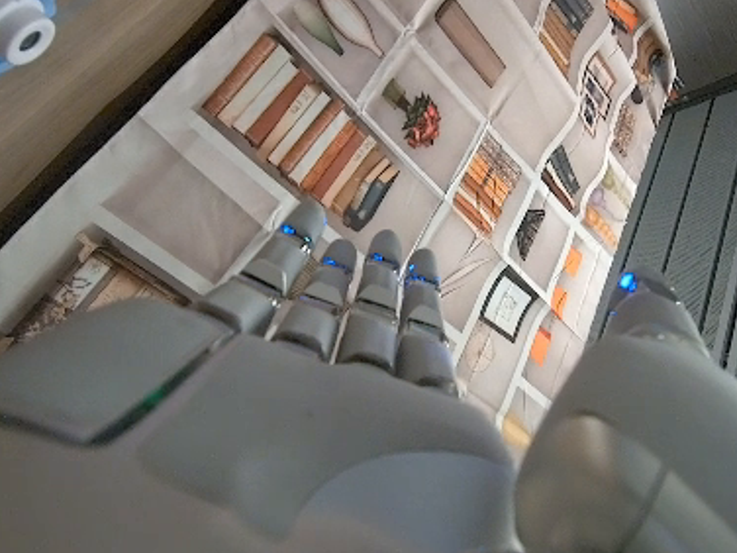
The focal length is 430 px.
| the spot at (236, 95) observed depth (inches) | 23.5 |
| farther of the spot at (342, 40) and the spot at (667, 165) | spot at (667, 165) |
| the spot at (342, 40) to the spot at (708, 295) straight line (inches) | 60.3 |
